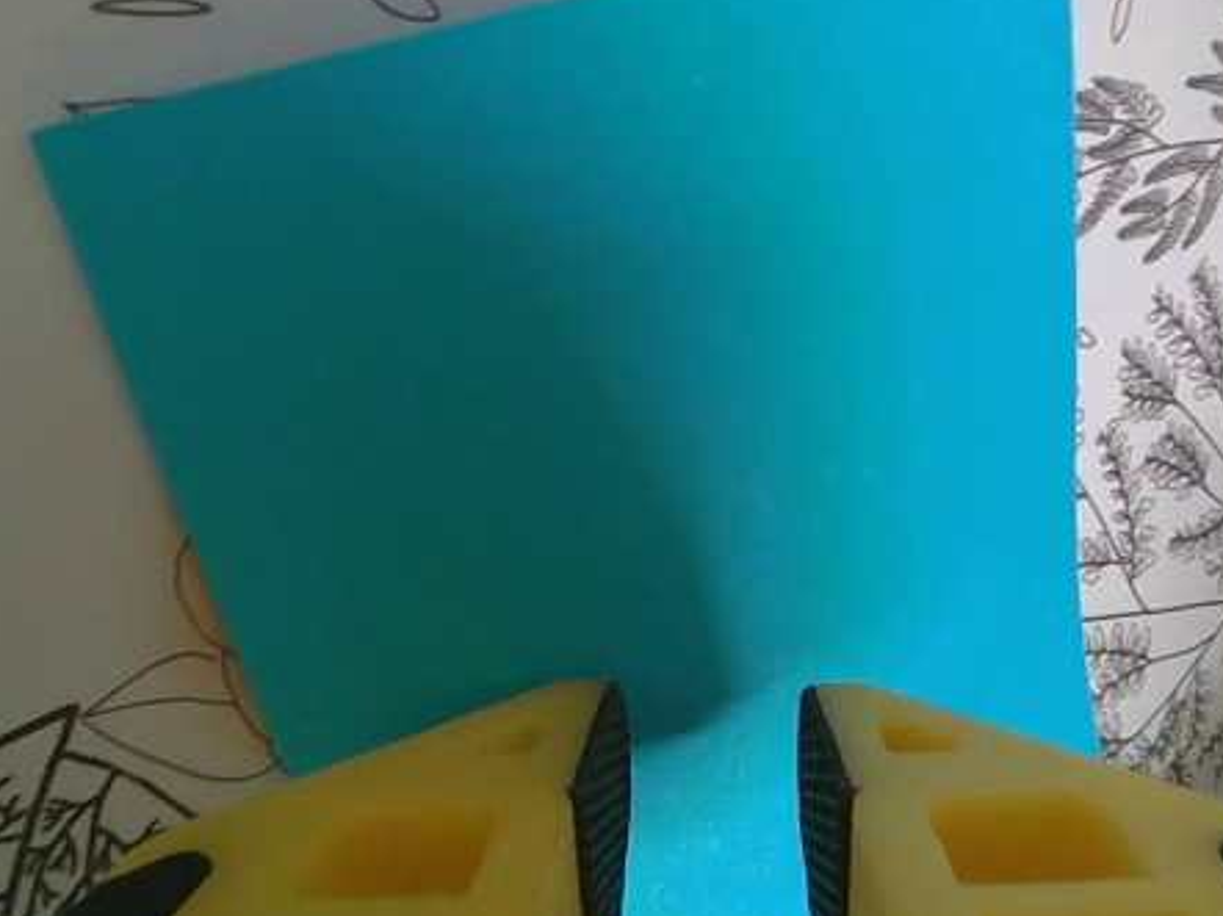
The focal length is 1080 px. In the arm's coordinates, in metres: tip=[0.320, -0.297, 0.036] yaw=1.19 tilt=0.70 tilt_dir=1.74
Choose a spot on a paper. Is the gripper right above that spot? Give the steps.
Paper: pixel (635, 308)
Where the gripper would land: (624, 671)
Error right in the picture ≈ 0.002 m
Error up in the picture ≈ 0.036 m
Picture right, in the arm's axes = (cos(yaw), sin(yaw)) = (cos(1.19), sin(1.19)) = (0.372, 0.928)
Picture up, in the arm's axes = (-sin(yaw), cos(yaw)) = (-0.928, 0.372)
Move = error right * picture right + error up * picture up = 0.002 * (0.372, 0.928) + 0.036 * (-0.928, 0.372) = (-0.033, 0.015) m
Target = tip + move = (0.320, -0.297) + (-0.033, 0.015) = (0.287, -0.282) m
Length of the move = sqrt((-0.033)^2 + 0.015^2) = 0.036 m
Lined up (within 0.02 m)? 0.036 >= 0.02, so no
